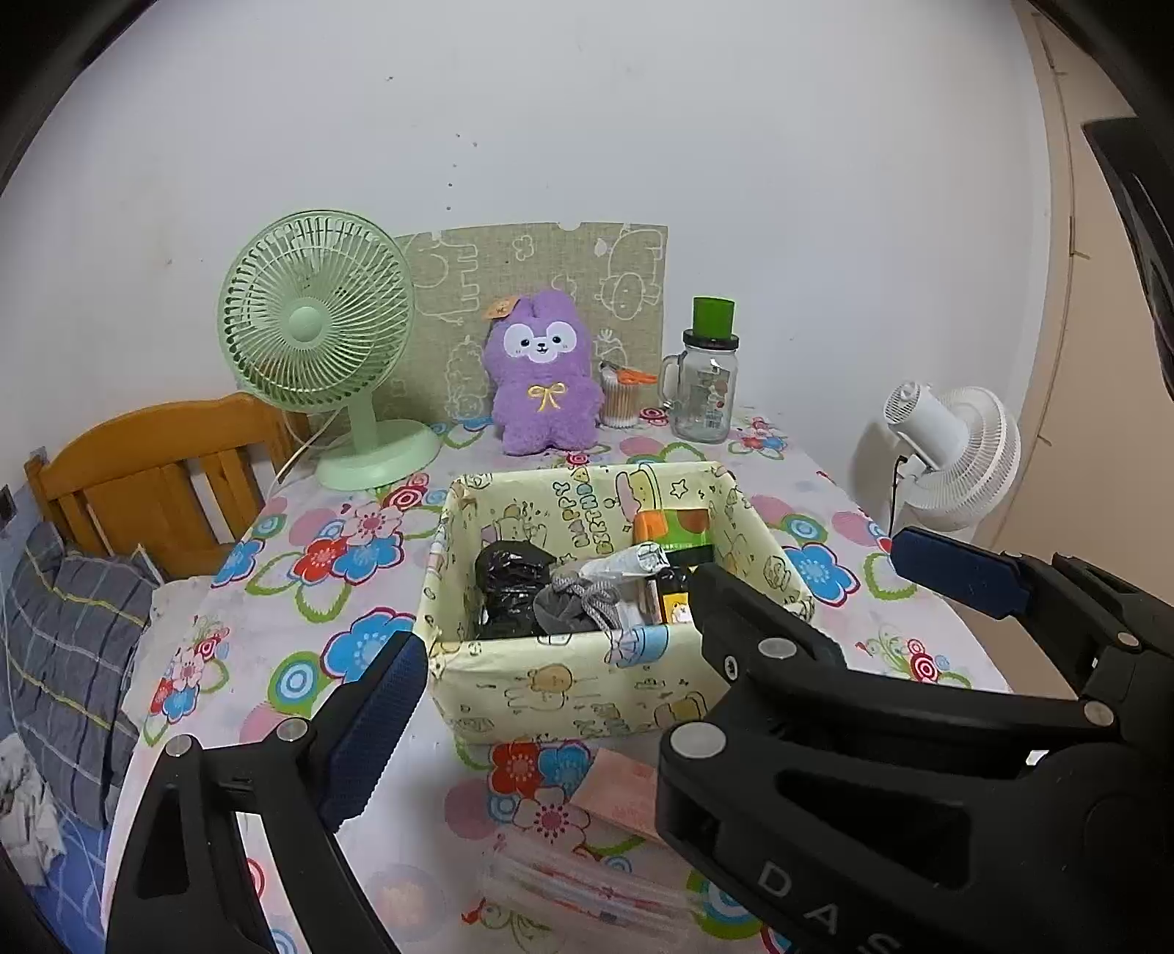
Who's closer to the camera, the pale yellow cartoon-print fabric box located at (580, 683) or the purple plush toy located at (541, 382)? the pale yellow cartoon-print fabric box
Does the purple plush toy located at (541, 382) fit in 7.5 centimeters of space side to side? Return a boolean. false
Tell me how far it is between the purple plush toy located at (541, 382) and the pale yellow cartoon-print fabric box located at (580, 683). 40.3 centimeters
